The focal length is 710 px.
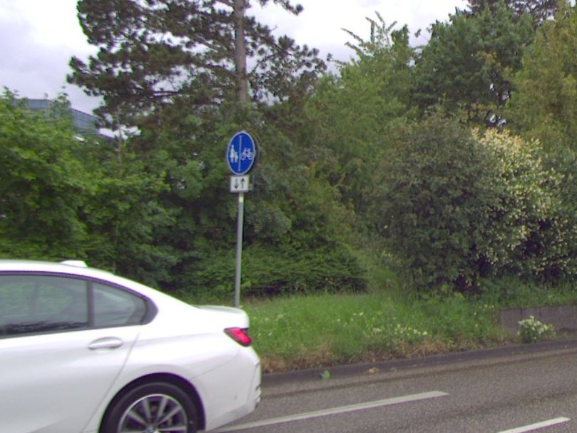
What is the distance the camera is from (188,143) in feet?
63.2

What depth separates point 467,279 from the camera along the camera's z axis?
40.0ft

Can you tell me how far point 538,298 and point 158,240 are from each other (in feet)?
34.6

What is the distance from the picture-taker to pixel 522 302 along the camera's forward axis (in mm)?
11787

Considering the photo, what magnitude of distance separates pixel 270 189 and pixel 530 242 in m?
8.37

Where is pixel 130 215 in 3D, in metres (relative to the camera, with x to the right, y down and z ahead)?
(-3.63, -0.02, 17.90)

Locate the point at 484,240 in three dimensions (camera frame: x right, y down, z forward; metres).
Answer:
(3.45, 0.40, 12.09)

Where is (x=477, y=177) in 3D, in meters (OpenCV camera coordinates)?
(3.36, -0.68, 12.31)

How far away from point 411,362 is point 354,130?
21770 mm

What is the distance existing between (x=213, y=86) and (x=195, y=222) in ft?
14.2

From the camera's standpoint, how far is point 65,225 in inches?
570

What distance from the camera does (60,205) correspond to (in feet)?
47.5

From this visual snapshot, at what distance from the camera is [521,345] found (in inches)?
428

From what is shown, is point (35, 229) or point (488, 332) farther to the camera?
point (35, 229)

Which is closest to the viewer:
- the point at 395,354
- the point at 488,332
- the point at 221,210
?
the point at 395,354

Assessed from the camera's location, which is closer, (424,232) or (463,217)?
(424,232)

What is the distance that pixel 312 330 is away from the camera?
9505mm

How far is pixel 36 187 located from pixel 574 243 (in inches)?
388

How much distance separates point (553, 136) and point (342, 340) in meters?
7.24

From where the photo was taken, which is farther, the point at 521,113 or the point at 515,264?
the point at 521,113

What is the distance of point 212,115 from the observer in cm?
1989

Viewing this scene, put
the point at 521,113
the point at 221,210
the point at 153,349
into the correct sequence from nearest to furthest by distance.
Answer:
the point at 153,349
the point at 521,113
the point at 221,210

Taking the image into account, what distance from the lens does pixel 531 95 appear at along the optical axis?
15746 millimetres
